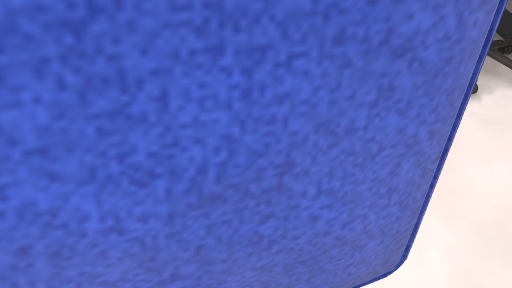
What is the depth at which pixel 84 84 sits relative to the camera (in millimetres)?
188

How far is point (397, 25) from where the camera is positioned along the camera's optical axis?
0.229 meters

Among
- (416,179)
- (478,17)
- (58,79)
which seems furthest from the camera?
(416,179)

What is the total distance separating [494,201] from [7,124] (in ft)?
4.893

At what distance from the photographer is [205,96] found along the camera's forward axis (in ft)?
0.698

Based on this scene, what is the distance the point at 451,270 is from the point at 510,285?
0.152m

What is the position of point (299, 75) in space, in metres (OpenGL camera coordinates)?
(0.022, 0.035, -0.227)

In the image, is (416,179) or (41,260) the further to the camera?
(416,179)

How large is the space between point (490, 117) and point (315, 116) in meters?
1.694

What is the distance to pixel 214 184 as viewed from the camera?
247 millimetres

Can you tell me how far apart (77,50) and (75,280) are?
13.7cm

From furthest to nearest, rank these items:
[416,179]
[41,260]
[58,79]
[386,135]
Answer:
[416,179]
[386,135]
[41,260]
[58,79]

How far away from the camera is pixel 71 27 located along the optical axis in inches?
6.74

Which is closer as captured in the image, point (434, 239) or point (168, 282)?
point (168, 282)

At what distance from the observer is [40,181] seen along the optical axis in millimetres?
205

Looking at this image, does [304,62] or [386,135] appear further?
[386,135]

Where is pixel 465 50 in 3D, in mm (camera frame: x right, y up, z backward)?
(122, 55, -262)

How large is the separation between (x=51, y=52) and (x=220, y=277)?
0.187 meters

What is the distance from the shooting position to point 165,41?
0.190 m

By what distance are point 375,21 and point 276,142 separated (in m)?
0.080

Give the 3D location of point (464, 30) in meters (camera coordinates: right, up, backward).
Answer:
(0.116, 0.063, -0.250)

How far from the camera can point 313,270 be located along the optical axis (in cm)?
34.1

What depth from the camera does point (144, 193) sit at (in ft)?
0.763
